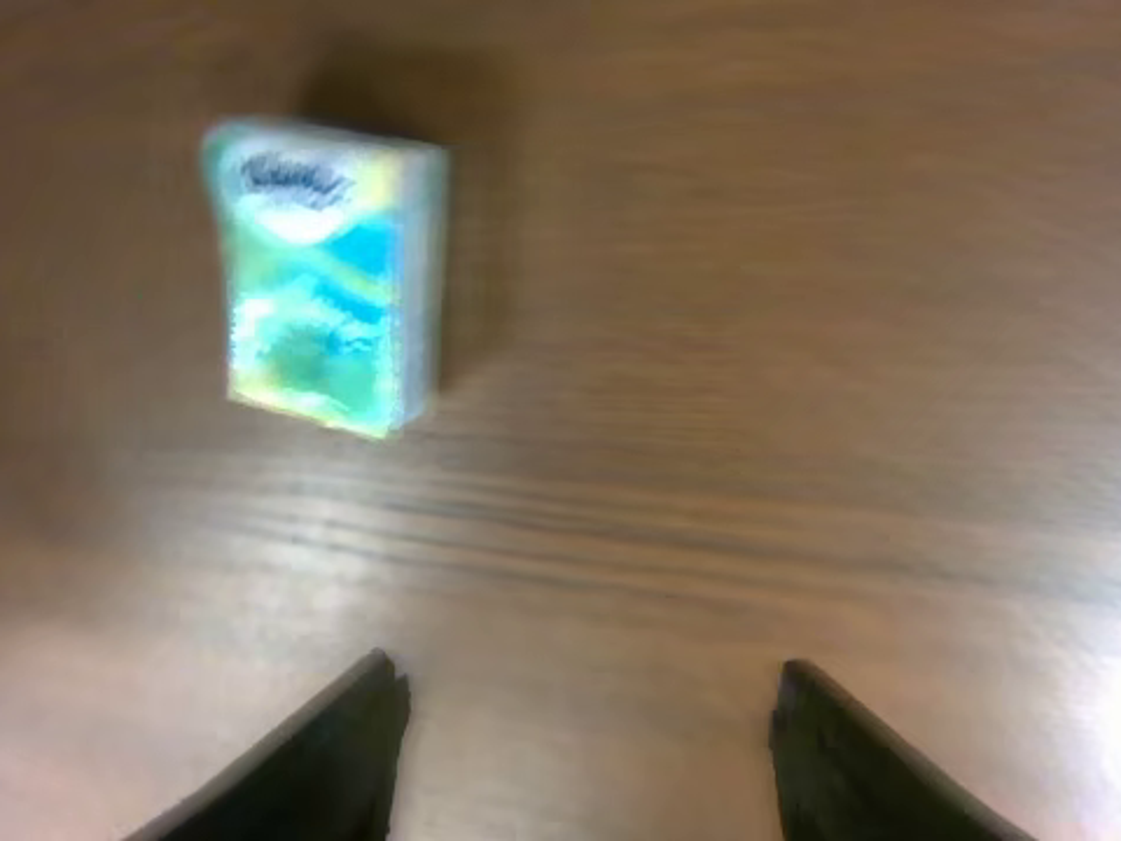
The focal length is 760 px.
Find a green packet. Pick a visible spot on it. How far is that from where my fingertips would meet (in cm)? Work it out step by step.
Where the fingertips would meet: at (582, 698), depth ≈ 9.5 cm
Green packet: at (328, 197), depth ≈ 17.6 cm
Ahead = object depth − fingertip depth = 17.6 − 9.5 = 8.1 cm
Right of the fingertips ≈ -5.9 cm
Down from the fingertips ≈ -8.7 cm
Distance = √(ahead² + right² + down²) = √(8.1² + (-5.9)² + (-8.7)²) = 13.3 cm
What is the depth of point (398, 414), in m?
0.200
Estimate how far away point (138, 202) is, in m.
0.236
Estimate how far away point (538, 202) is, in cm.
19.1
